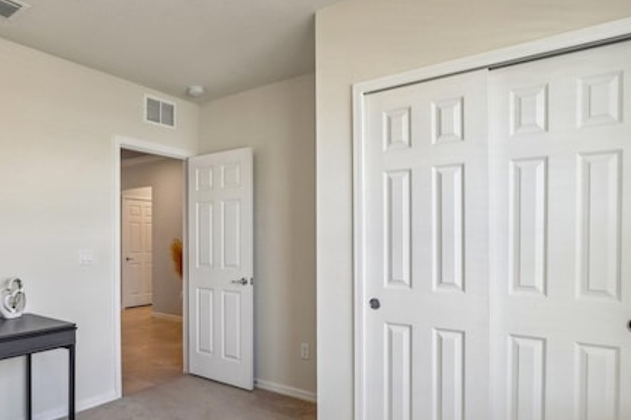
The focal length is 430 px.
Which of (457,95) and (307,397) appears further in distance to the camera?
(307,397)

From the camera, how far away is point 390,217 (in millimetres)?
2319

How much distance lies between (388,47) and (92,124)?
225 centimetres

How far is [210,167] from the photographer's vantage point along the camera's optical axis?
12.7 ft

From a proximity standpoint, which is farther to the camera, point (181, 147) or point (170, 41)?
point (181, 147)

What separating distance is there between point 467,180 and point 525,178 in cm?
23

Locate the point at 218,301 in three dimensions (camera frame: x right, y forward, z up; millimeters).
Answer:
(-875, 3746, -826)

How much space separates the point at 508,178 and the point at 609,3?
746 millimetres

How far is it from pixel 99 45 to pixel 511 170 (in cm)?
263

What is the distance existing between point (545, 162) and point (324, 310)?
50.9 inches

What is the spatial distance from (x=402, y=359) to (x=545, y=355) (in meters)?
0.63

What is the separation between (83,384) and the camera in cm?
297

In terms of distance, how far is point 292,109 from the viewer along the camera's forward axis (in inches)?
143

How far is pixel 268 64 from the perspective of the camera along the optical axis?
333cm

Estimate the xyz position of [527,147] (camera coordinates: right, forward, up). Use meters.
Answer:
(0.92, 2.07, 0.27)

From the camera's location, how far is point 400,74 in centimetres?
232

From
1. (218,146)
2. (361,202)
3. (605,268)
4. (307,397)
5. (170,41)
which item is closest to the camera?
(605,268)

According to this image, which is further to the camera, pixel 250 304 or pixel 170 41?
pixel 250 304

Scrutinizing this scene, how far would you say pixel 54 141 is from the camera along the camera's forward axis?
2943 mm

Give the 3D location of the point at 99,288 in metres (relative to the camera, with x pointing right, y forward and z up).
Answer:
(-1.69, 3.16, -0.61)

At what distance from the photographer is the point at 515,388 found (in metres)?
2.03

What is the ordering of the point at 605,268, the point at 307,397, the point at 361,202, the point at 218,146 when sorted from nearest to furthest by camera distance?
the point at 605,268 → the point at 361,202 → the point at 307,397 → the point at 218,146

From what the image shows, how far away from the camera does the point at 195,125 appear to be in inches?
162
